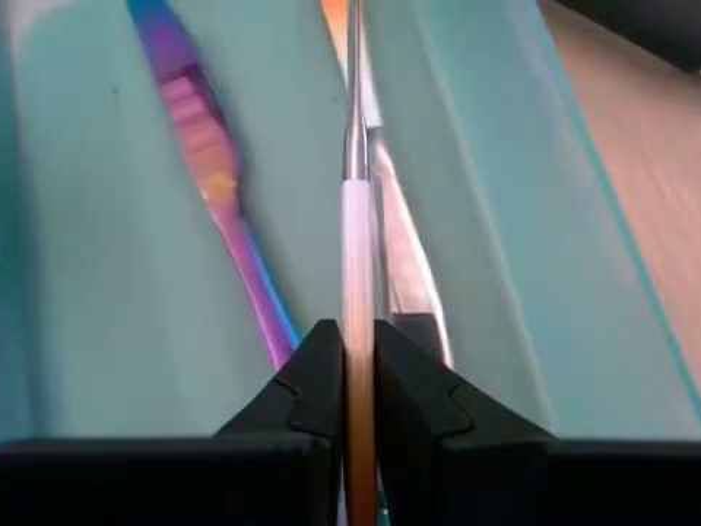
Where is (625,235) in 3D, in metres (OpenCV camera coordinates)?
(0.087, -0.009, 0.158)

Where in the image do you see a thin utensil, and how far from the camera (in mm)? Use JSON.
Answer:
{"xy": [355, 219], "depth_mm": 108}

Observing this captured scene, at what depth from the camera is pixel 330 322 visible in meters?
0.103

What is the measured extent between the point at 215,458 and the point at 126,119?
0.187 metres

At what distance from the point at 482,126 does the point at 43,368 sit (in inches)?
7.16

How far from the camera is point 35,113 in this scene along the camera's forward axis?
0.190m

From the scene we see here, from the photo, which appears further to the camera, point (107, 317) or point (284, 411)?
point (107, 317)

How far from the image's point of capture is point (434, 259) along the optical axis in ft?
0.519

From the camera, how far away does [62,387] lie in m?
0.164

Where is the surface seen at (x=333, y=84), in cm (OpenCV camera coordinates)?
(-0.7, -6.7, 17.8)

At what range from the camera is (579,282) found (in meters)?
0.156

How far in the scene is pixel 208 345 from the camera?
0.162 m

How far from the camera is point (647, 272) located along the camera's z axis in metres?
0.155

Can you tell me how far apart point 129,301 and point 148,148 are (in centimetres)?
6.1

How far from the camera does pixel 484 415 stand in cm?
6.5

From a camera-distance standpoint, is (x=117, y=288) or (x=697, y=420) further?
(x=117, y=288)

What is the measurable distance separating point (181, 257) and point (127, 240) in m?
0.024

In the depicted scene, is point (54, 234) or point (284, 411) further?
point (54, 234)
